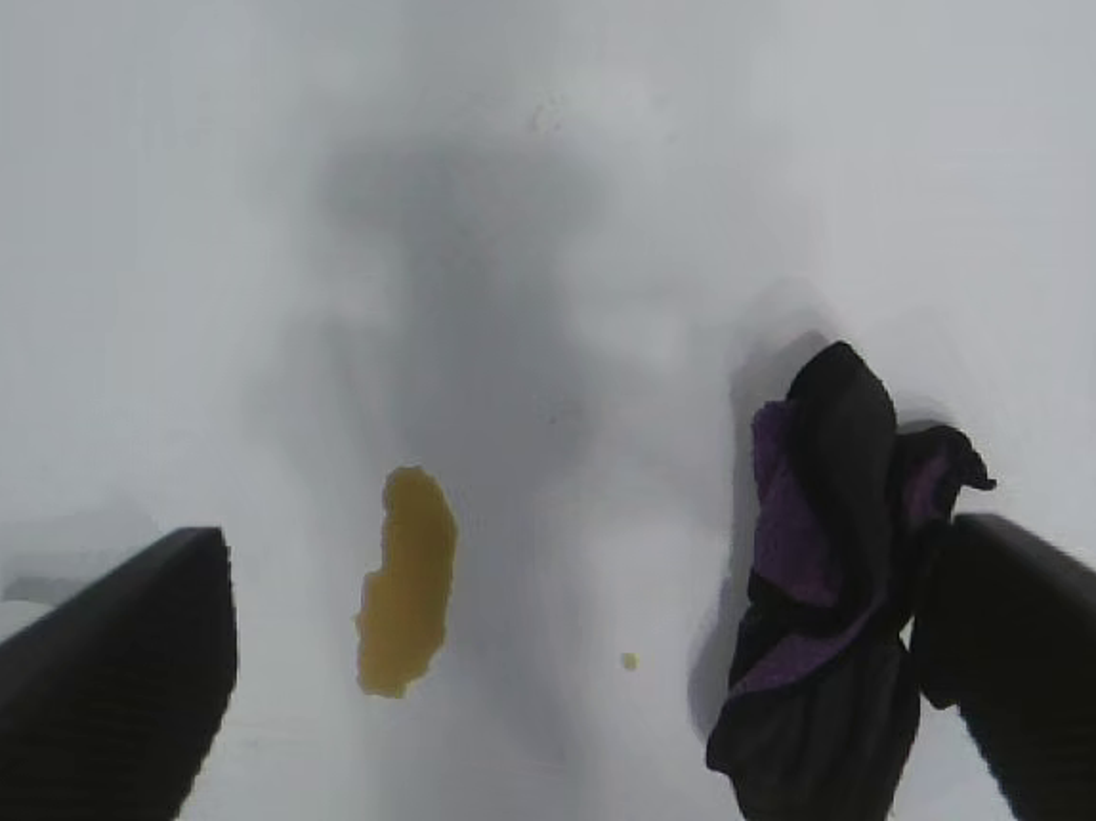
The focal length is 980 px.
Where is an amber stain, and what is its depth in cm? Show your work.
Pixel: (409, 581)
Edge pixels: (390, 698), (424, 469)
Span in pixels = √((424 - 390)² + (698 - 469)²) = 232 px
Physical span ≈ 7.7 cm
Distance = focal length · physical span / span in pixels = 980 · 7.7 / 232 = 32.5 cm
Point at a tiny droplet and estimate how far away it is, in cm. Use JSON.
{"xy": [629, 661], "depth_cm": 29.8}
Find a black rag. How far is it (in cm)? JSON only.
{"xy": [835, 592], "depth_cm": 24.1}
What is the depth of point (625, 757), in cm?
29.7
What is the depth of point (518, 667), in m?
0.312
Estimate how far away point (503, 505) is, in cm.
31.8
